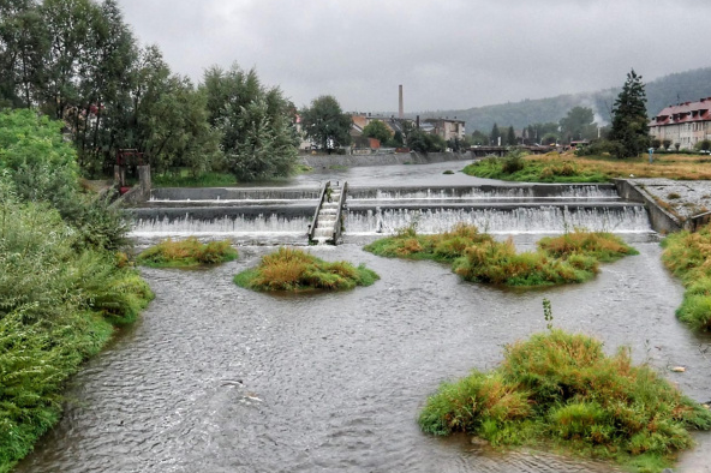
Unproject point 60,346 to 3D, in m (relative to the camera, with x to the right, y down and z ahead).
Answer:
(-4.54, 1.69, 10.17)

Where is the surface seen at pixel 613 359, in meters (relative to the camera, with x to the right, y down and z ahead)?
(3.59, 1.71, 9.31)

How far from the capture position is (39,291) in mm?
10186

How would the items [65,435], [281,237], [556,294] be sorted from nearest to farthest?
1. [65,435]
2. [556,294]
3. [281,237]

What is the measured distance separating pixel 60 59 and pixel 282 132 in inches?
688

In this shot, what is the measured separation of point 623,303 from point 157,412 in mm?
10778

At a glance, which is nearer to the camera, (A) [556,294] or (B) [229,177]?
(A) [556,294]

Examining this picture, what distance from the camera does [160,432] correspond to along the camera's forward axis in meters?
8.40

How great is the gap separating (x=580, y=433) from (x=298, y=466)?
343 cm

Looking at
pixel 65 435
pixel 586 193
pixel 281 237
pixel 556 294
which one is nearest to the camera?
pixel 65 435

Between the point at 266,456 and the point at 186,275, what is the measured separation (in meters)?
11.6

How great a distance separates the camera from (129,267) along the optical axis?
17597mm

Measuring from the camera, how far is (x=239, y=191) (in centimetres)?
3557

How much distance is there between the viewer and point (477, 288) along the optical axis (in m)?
16.9

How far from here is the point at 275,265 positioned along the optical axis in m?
17.3

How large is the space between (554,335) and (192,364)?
5.84 m

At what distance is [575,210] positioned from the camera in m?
26.7

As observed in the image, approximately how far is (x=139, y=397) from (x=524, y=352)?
18.4 feet

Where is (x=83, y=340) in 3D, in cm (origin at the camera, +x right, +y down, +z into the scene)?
(-463, 177, 1126)

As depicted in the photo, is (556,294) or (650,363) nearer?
(650,363)

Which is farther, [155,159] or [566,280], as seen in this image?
[155,159]

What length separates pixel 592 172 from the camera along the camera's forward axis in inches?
1644

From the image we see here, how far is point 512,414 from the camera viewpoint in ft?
28.0
